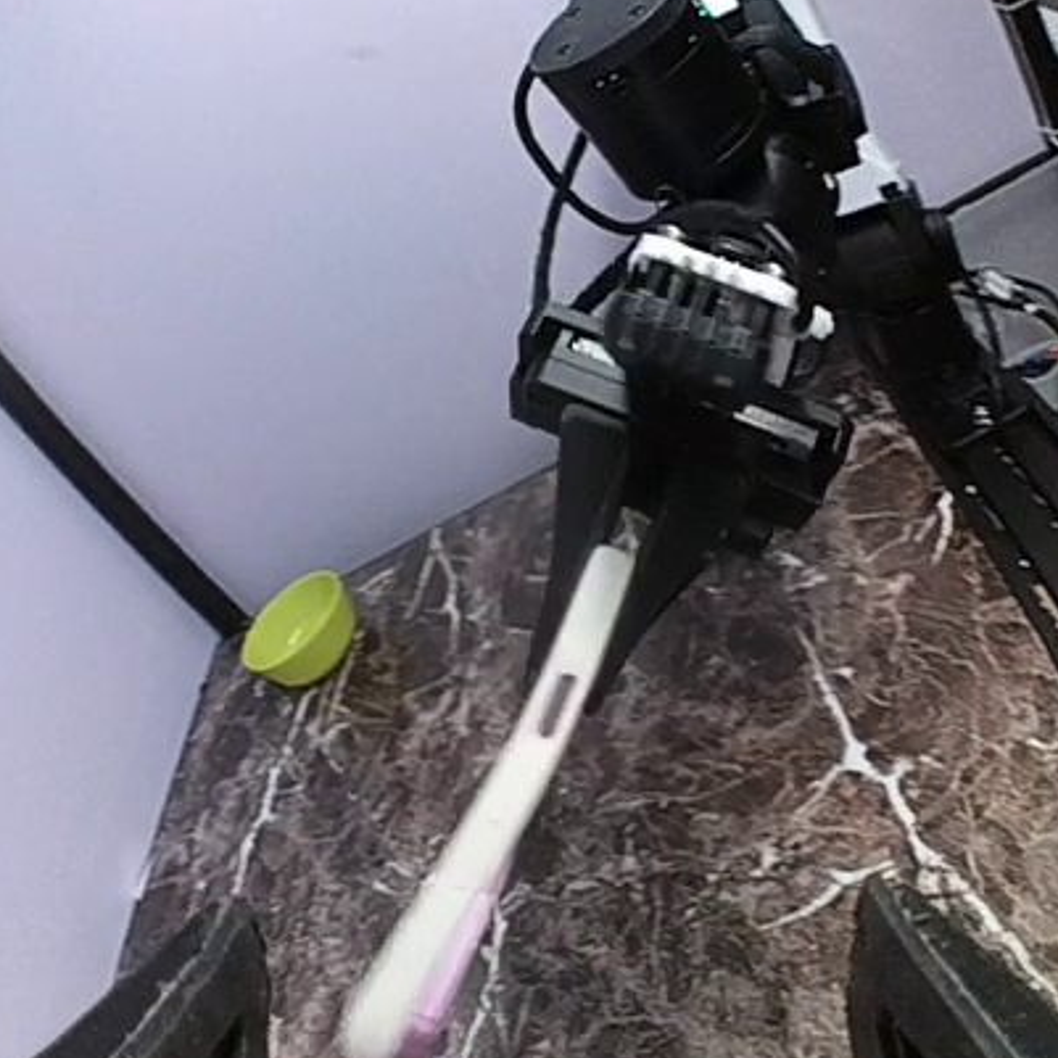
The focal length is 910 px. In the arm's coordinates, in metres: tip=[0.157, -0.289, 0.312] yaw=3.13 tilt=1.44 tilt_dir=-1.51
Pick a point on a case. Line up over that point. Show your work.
Case: pixel (510, 808)
Where the gripper would land: below the picture
Gap right in the picture: about -0.048 m
Gap up in the picture: about 0.074 m
Picture right, in the arm's axes = (cos(yaw), sin(yaw)) = (cos(3.13), sin(3.13)) = (-1.000, 0.012)
Picture up, in the arm's axes = (-sin(yaw), cos(yaw)) = (-0.012, -1.000)
Move = gap right * picture right + gap up * picture up = -0.048 * (-1.000, 0.012) + 0.074 * (-0.012, -1.000) = (0.047, -0.075) m
Goal = tip + move = (0.157, -0.289) + (0.047, -0.075) = (0.204, -0.364) m
Distance to move = sqrt(0.047^2 + (-0.075)^2) = 0.089 m
Lined up already (within 0.02 m)? 0.089 >= 0.02, so no
